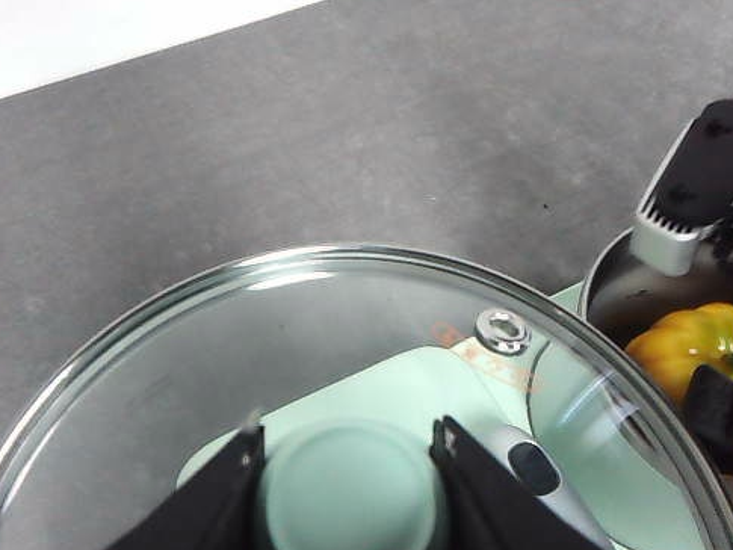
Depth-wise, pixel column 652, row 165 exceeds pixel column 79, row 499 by 41.6 cm.
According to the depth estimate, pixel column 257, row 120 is 55.7 cm from the camera.
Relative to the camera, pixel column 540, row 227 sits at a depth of 51.8 cm.
